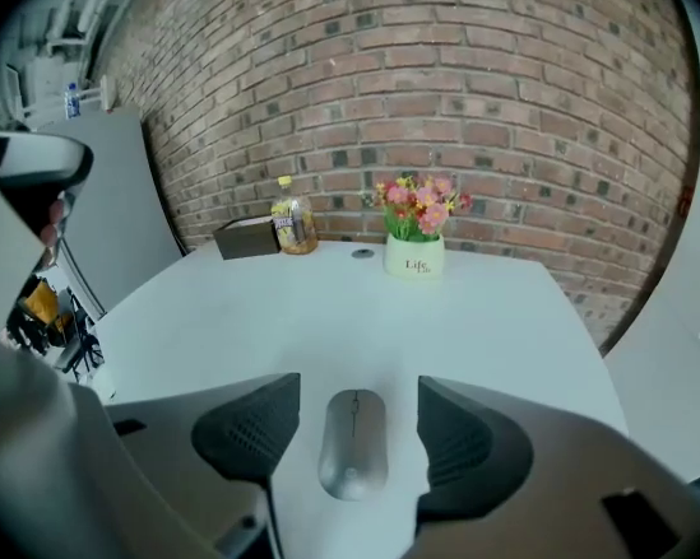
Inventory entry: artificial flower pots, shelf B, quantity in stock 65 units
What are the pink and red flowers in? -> They are in a pale pot with the word 'Life' on it.
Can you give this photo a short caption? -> A robot gripper reaches over a white table set against a brick wall.
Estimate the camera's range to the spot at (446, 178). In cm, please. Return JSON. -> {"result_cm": 40}
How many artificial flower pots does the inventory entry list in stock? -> The entry lists 65 units in stock.
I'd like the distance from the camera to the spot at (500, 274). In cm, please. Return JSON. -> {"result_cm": 36}
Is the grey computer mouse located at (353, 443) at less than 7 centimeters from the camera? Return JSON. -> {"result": false}
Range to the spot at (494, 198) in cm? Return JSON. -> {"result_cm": 38}
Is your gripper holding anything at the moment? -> No, the jaws are open around a computer mouse, but they aren't gripping it.
